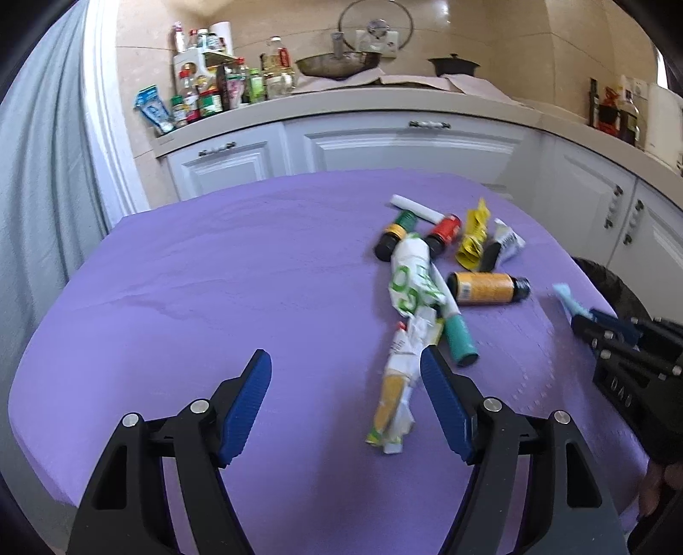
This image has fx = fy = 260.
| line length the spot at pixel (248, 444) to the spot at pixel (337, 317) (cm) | 10.7 |
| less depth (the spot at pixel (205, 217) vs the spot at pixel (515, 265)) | spot at pixel (515, 265) |
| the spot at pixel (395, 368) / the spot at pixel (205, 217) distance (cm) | 36.6 |
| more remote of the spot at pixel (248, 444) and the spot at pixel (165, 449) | spot at pixel (248, 444) |
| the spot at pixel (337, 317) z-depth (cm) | 18.8 |
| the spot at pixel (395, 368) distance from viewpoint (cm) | 13.5 |
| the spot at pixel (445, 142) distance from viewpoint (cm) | 61.8 |
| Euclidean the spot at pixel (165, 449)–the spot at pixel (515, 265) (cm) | 28.4 |
